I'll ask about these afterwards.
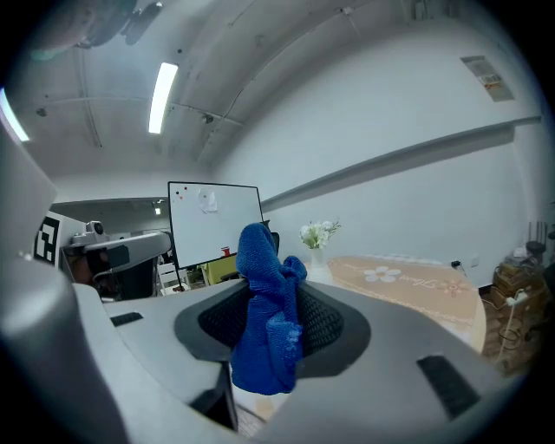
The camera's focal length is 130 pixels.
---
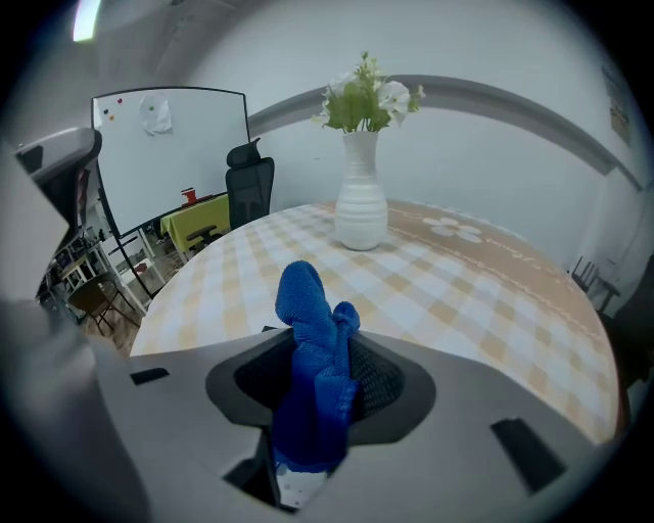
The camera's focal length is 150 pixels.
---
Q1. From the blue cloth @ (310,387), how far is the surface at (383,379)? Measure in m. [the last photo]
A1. 0.05 m

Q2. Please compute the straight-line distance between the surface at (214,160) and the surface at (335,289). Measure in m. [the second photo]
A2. 1.37 m

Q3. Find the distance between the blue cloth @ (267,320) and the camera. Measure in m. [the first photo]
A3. 0.08 m

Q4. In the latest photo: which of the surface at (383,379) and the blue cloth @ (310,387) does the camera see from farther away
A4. the blue cloth @ (310,387)

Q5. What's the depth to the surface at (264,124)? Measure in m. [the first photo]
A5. 1.78 m

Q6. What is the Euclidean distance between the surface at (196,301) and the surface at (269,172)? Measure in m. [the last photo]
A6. 0.91 m

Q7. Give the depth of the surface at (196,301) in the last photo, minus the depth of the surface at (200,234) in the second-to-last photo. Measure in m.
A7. -1.08 m

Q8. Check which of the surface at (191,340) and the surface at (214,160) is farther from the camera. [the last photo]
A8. the surface at (214,160)

